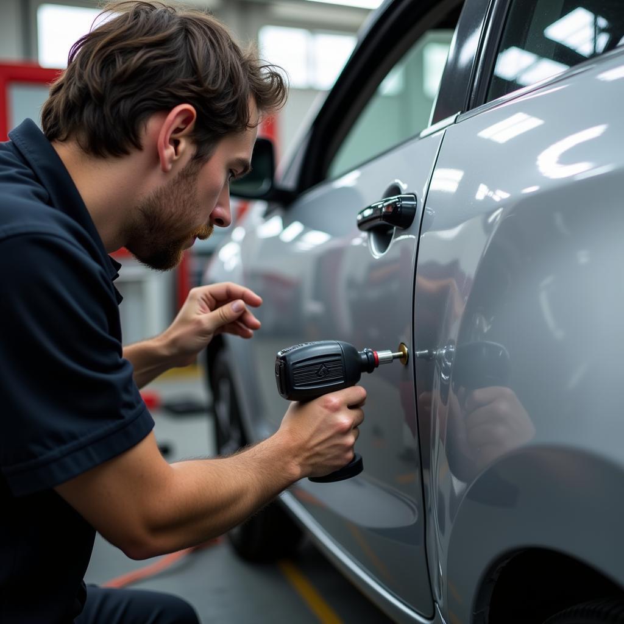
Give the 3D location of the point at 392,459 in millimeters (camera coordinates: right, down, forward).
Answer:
(145, 265, 1158)

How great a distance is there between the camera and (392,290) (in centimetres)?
112

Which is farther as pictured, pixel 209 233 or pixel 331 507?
pixel 331 507

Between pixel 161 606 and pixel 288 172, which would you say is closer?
pixel 161 606

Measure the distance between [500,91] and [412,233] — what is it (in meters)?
0.27

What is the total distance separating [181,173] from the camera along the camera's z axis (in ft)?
3.33

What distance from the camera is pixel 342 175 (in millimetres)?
1585

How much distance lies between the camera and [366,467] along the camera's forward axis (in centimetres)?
128

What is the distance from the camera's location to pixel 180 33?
1.04 m

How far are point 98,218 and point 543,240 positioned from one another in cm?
65

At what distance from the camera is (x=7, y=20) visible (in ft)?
22.4

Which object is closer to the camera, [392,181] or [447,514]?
[447,514]

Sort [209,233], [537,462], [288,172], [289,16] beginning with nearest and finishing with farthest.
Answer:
[537,462]
[209,233]
[288,172]
[289,16]

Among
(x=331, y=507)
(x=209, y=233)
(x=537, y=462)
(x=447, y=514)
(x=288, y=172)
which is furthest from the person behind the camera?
(x=288, y=172)

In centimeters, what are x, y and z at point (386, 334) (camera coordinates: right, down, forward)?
(13, 4, 114)

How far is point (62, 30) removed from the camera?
717 centimetres

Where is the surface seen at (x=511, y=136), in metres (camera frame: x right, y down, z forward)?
(0.27, -0.24, 0.89)

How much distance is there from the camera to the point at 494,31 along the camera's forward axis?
106cm

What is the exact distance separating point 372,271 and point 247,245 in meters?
0.95

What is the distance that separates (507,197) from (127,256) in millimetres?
5714

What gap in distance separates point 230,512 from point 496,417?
1.36 ft

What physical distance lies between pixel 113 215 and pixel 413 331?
1.67 ft

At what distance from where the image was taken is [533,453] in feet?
2.52
